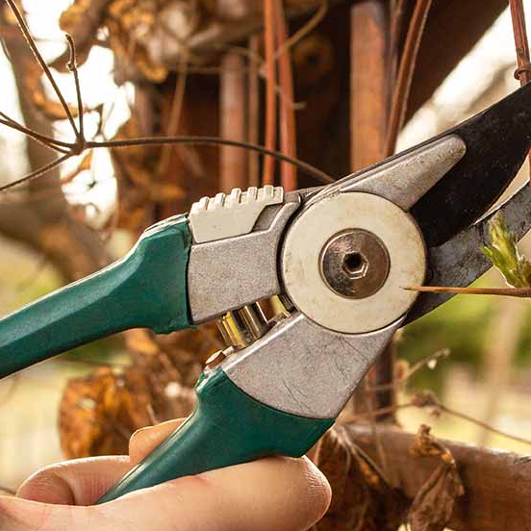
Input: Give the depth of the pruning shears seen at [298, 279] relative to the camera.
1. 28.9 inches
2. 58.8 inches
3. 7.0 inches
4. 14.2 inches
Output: 4
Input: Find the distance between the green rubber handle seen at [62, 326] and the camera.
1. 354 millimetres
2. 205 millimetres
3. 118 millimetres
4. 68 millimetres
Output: 1
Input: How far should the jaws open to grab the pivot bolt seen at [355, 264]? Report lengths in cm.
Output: 1.7 centimetres
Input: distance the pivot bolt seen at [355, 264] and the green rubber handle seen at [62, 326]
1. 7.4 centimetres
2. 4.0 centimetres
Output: 1
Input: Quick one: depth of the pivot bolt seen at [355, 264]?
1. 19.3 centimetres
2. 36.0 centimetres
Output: 2
